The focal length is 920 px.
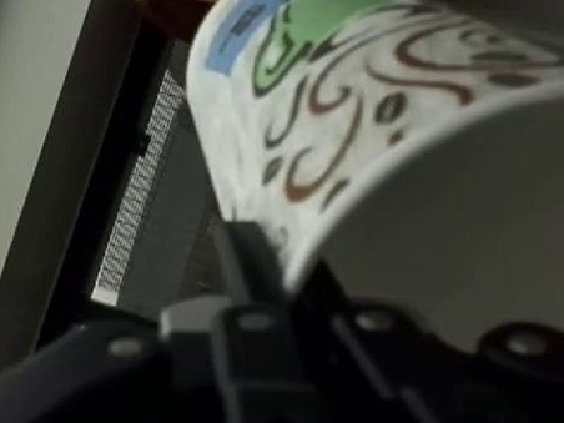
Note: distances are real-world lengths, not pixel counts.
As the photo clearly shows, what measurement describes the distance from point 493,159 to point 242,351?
10.2cm

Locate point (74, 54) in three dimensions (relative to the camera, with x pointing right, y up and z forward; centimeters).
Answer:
(-22.8, 17.5, 98.9)

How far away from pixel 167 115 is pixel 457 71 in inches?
42.85

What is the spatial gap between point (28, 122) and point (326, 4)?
33.44 inches

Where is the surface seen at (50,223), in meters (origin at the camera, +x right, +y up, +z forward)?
(-0.278, -0.016, 1.078)

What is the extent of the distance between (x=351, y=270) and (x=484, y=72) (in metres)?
0.07

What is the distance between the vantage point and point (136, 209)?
1.22 meters

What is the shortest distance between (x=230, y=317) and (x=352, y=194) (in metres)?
0.03

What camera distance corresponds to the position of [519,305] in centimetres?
20.7

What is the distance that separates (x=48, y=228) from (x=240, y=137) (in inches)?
36.62

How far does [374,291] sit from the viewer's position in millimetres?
213

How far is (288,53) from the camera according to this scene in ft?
0.59

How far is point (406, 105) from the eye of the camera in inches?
5.85

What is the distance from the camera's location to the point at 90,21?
1015mm

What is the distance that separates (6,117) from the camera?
3.223ft

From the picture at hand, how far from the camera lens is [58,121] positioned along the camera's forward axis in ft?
3.31

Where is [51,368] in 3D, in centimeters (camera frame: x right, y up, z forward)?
(-2.9, -2.0, 11.2)

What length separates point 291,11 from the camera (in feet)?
0.63
